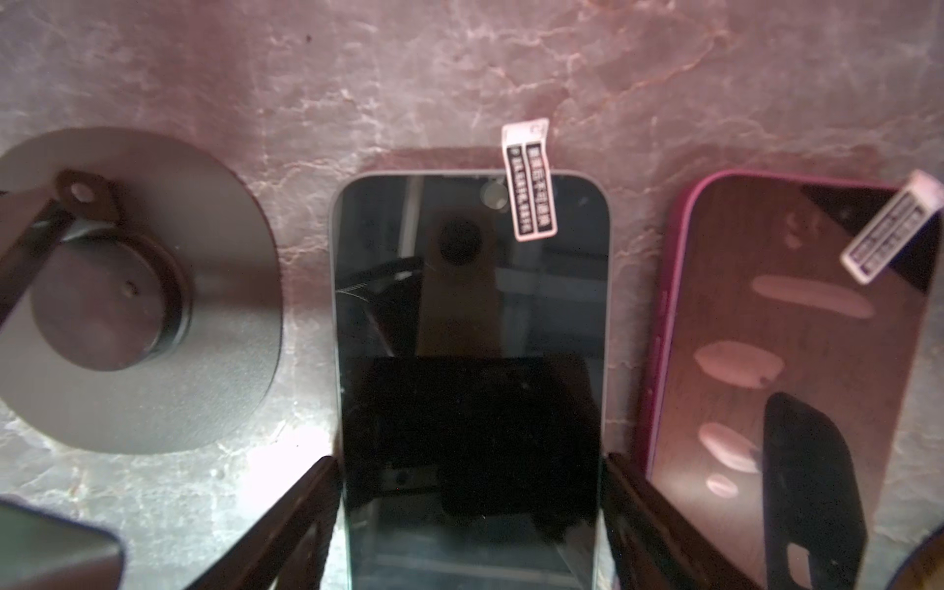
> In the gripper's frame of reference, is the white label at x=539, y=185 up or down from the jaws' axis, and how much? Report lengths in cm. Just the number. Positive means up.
7.1
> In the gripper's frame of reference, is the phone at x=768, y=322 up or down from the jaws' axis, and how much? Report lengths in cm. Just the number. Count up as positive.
4.0
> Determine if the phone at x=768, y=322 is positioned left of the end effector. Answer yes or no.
no
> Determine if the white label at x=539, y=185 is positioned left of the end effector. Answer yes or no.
no
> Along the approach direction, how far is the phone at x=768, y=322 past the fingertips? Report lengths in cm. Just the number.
1.2
